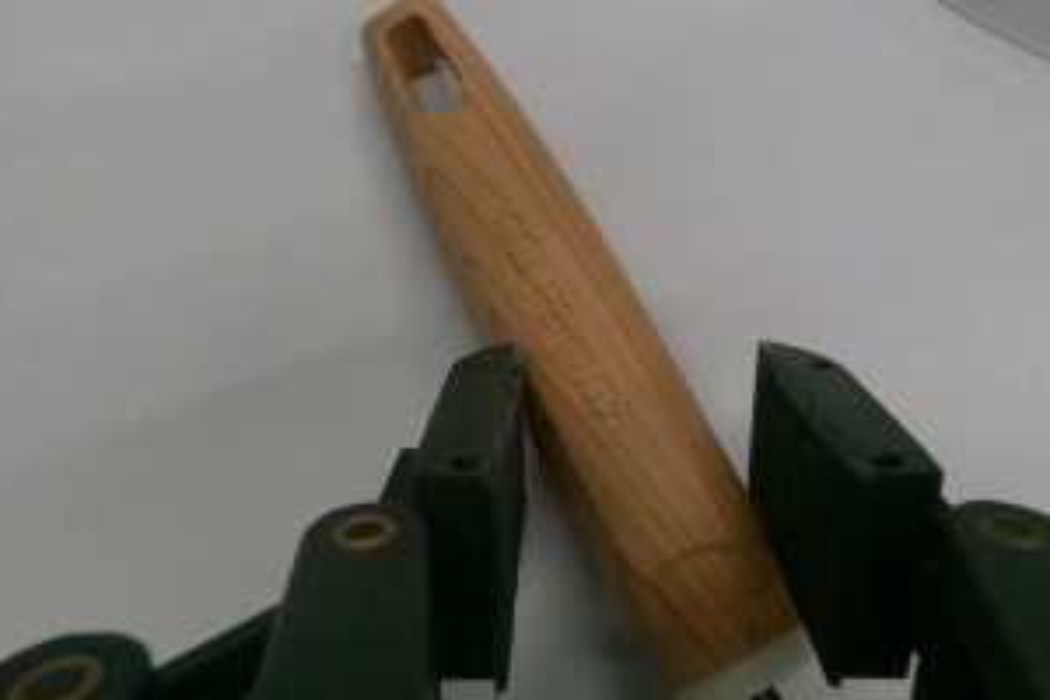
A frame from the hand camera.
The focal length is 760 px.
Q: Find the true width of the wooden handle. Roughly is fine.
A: 17 mm
